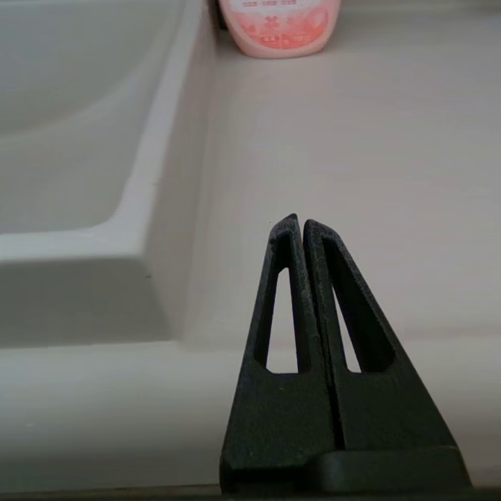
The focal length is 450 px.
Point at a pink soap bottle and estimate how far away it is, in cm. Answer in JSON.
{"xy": [281, 28], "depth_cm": 38.7}
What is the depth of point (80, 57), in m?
0.403
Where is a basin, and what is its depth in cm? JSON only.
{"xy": [34, 98], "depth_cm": 41.8}
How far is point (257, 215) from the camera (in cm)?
26.6
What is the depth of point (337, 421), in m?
0.071
